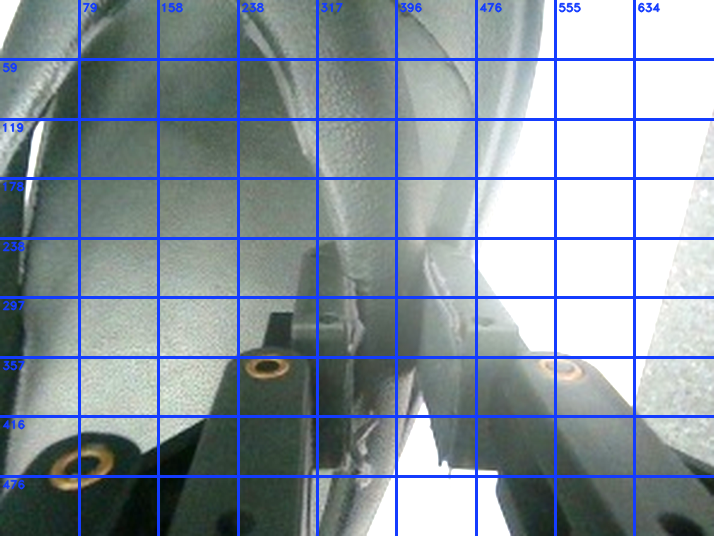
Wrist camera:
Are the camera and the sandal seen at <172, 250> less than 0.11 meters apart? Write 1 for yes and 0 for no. 0
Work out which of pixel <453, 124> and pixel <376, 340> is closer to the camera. Pixel <376, 340>.
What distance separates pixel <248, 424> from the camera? 0.063 meters.
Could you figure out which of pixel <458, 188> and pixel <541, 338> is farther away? Pixel <541, 338>.
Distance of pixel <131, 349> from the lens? 0.158 meters.
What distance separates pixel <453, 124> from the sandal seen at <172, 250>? 0.090 meters.
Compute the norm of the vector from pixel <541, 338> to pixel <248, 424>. 0.283 meters.
